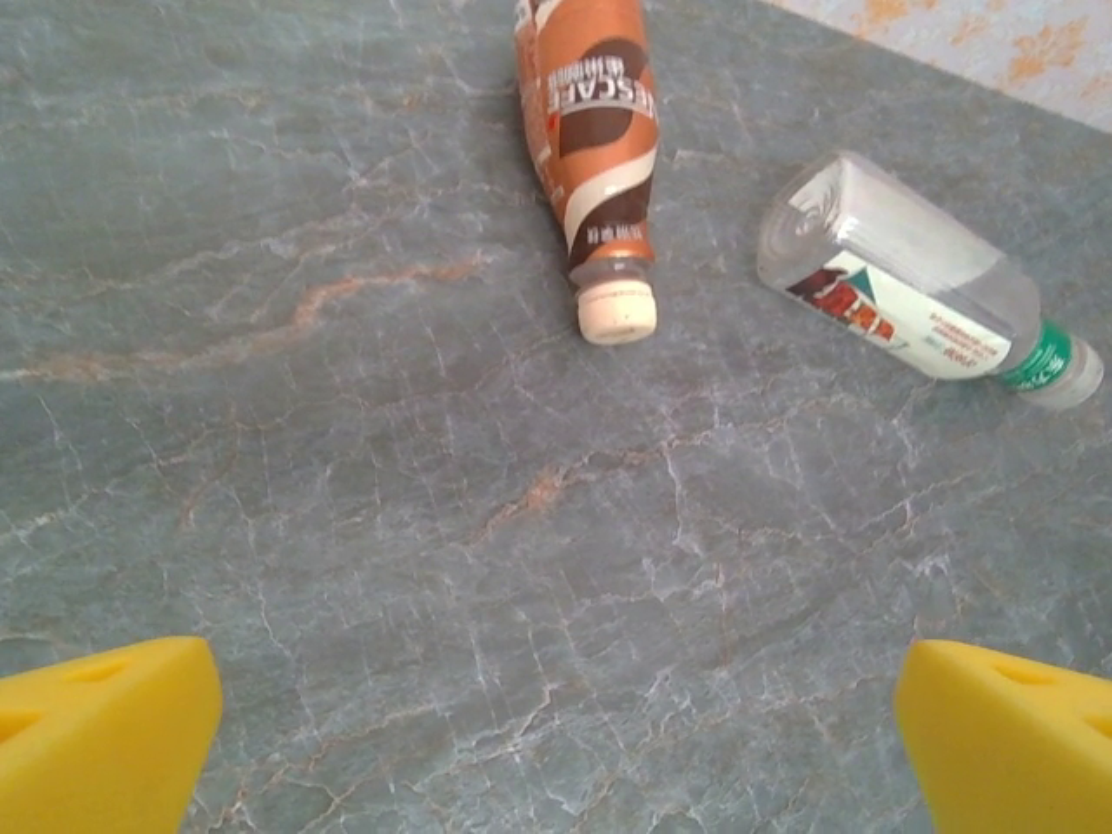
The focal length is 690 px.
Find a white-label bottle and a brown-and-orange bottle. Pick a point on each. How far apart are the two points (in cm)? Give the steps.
White-label bottle: at (855, 244), depth ~ 29.9 cm
Brown-and-orange bottle: at (584, 77), depth ~ 28.0 cm
Gap in the image plane ~ 13.6 cm
Depth gap = 29.9 - 28.0 = 1.9 cm
Total distance = sqrt(gap in the image plane**2 + depth gap**2) = sqrt(13.6**2 + 1.9**2) = 13.7 cm
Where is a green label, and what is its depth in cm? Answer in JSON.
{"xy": [1048, 360], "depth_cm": 35.5}
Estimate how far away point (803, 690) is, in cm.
28.2
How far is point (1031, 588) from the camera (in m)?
0.35
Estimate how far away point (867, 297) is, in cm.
31.6
